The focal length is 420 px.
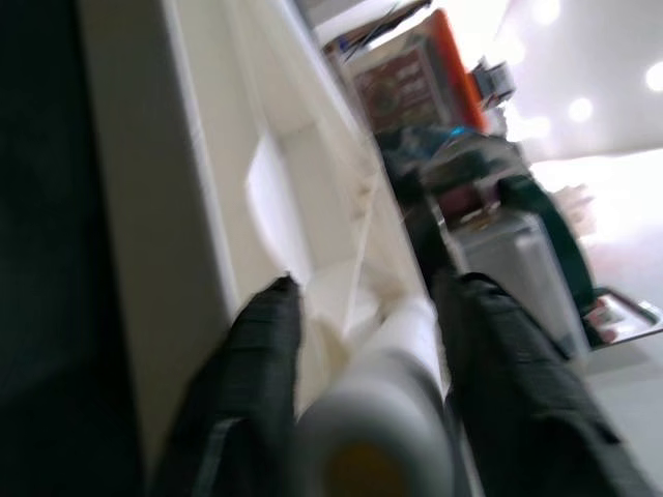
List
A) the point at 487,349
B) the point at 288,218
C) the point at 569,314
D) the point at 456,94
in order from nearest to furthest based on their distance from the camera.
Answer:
the point at 487,349
the point at 288,218
the point at 569,314
the point at 456,94

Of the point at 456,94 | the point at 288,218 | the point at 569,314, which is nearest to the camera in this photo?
the point at 288,218

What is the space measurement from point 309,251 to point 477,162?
2.855ft

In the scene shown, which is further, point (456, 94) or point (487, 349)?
point (456, 94)

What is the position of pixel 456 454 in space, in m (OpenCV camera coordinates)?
(0.023, 0.039, 0.077)

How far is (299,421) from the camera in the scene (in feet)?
0.267

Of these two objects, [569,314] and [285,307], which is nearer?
[285,307]

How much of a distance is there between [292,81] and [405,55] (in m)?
0.865

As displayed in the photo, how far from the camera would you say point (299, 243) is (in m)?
0.258

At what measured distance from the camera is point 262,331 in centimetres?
7.5

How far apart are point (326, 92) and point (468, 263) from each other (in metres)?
0.472

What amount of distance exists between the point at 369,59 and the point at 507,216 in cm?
53.3

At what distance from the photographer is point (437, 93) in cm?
100.4

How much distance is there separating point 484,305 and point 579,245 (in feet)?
2.514

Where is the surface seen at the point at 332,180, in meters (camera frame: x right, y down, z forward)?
(0.000, -0.040, 0.281)

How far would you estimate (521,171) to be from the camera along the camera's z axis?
3.373 ft

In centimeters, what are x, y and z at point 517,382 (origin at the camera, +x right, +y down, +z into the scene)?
(2.7, 2.1, 6.2)

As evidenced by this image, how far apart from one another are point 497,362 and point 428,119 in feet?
3.335

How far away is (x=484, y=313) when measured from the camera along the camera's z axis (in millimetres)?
75

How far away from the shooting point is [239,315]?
0.083 metres

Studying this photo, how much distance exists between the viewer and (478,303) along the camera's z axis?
7.8 centimetres

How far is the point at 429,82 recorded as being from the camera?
1.006 meters
